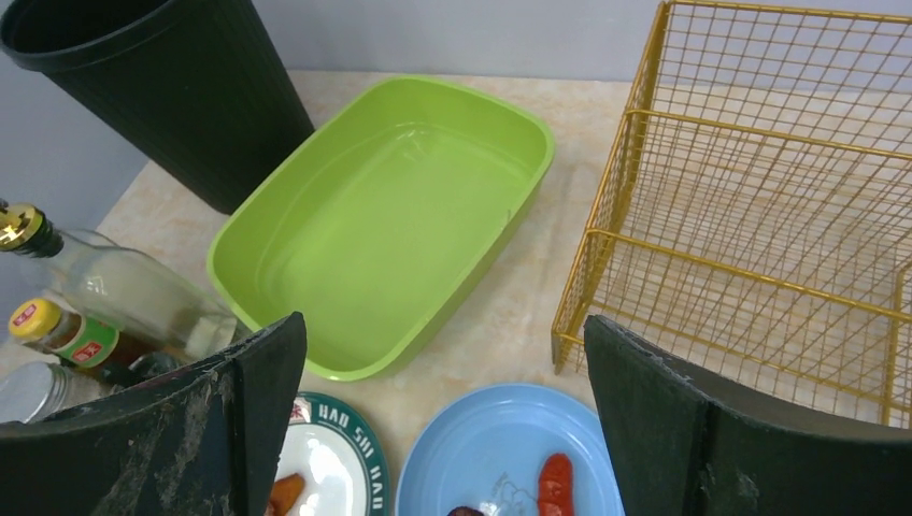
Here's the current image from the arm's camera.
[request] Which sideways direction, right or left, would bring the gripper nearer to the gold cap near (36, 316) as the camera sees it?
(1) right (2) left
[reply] (2) left
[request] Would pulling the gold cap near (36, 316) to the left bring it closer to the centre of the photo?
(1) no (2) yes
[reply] (1) no
